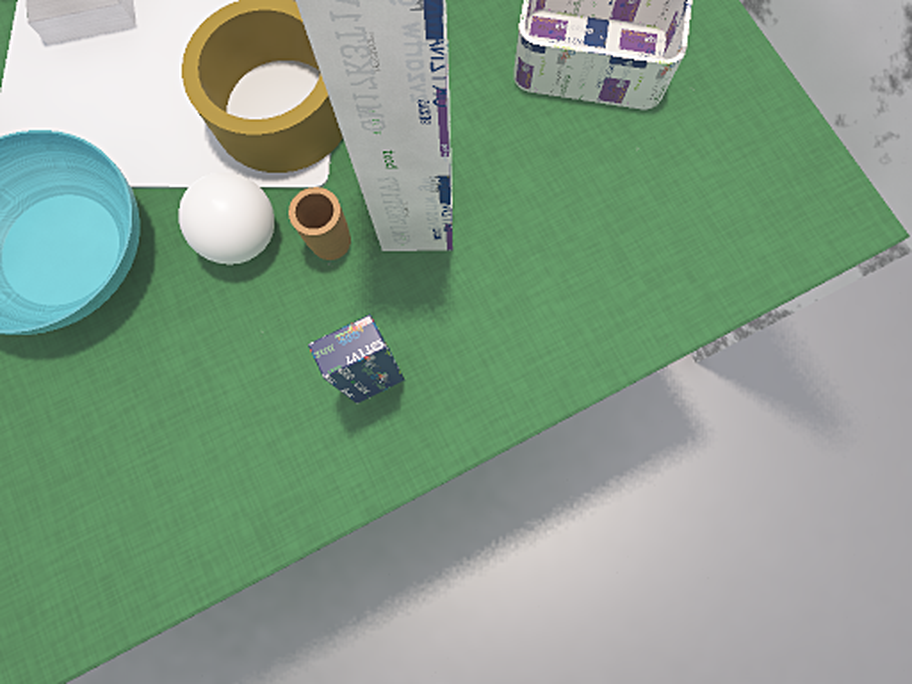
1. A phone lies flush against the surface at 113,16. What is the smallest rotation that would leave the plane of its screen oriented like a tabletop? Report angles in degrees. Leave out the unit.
90
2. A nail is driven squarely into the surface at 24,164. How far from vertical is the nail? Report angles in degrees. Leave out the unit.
53
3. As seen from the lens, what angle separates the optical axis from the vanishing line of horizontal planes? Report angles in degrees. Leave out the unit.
77
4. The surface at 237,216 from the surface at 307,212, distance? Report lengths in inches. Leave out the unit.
1.7
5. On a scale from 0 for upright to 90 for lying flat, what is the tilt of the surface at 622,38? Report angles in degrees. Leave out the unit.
90
